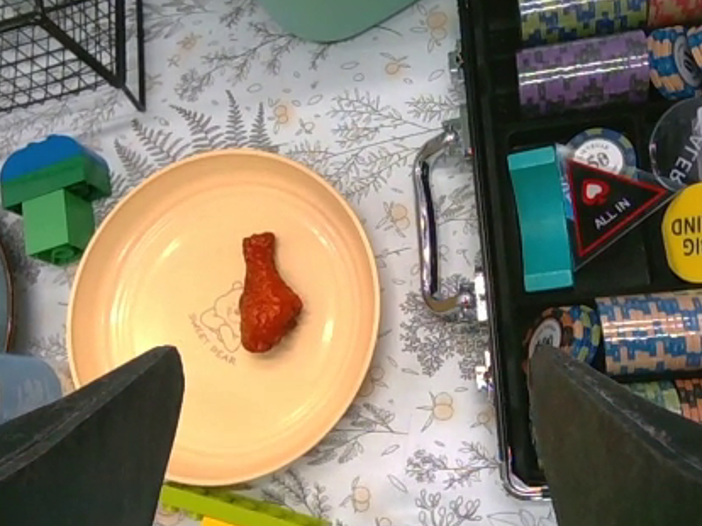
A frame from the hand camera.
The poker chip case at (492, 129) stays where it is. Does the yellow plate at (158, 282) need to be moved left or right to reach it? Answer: right
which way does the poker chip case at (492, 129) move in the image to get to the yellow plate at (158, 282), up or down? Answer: down
